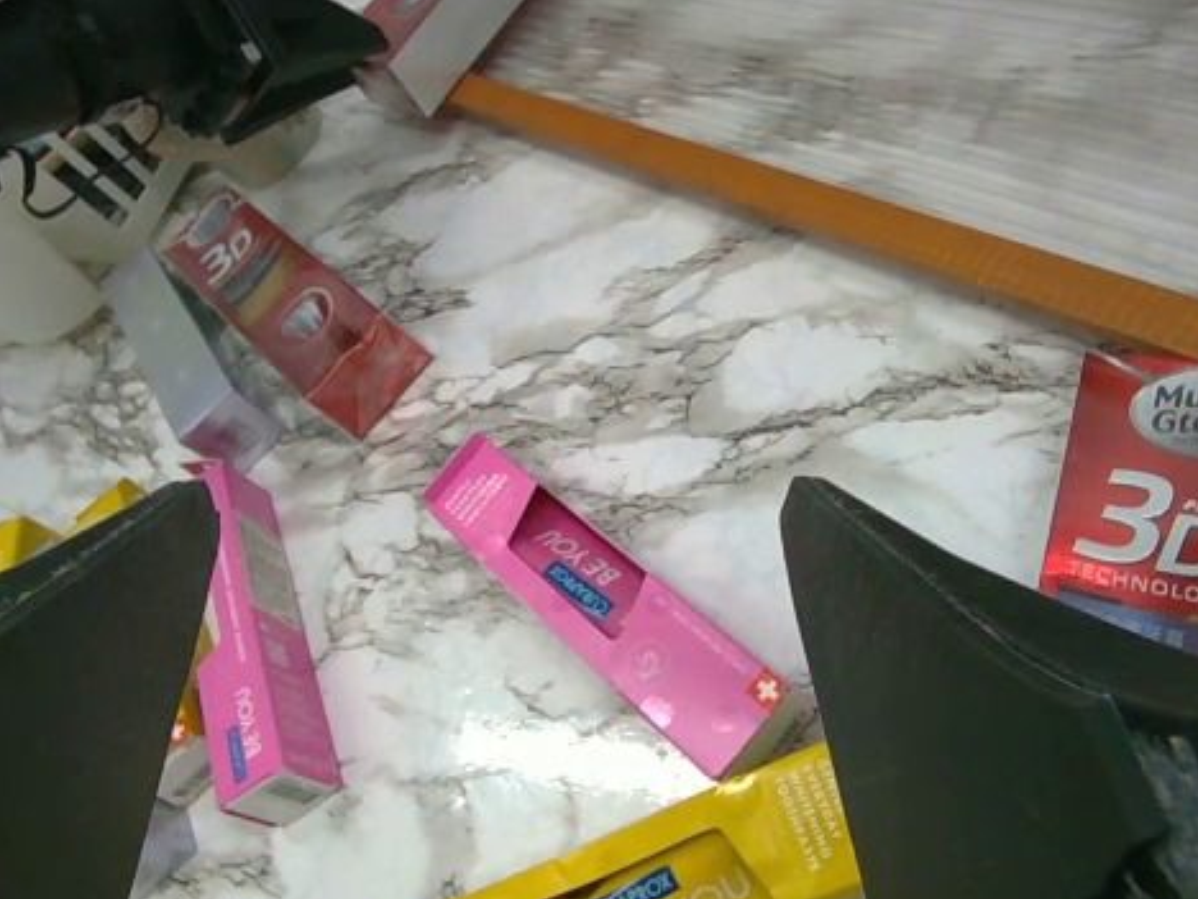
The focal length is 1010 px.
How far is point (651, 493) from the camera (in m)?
0.394
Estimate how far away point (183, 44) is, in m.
0.444
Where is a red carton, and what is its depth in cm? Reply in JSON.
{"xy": [1173, 521], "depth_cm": 26.7}
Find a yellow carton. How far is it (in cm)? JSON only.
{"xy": [751, 854], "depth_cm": 27.7}
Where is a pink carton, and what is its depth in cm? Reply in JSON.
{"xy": [671, 662], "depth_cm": 31.8}
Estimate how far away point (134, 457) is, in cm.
56.7
